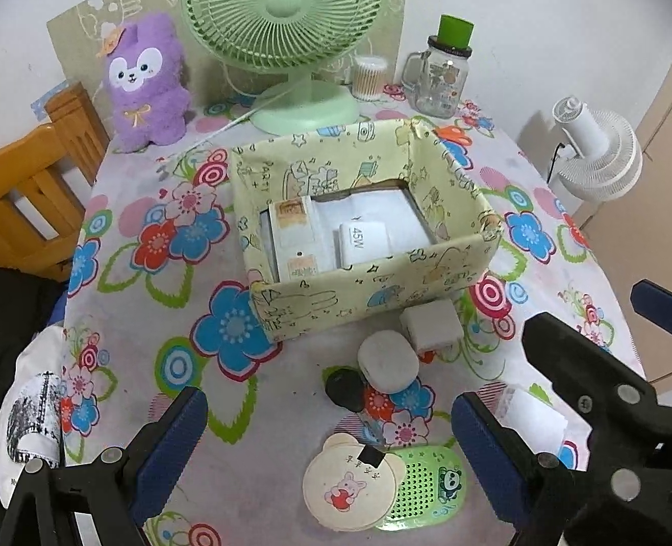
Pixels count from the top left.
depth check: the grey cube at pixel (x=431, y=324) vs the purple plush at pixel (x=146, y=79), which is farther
purple plush
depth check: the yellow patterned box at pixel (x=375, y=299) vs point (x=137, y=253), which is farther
point (x=137, y=253)
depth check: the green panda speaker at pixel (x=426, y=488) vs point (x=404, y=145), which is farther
point (x=404, y=145)
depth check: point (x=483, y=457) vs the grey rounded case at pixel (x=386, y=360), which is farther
grey rounded case at pixel (x=386, y=360)
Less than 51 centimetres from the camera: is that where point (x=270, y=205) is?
Yes
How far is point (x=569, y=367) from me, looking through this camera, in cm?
6.8
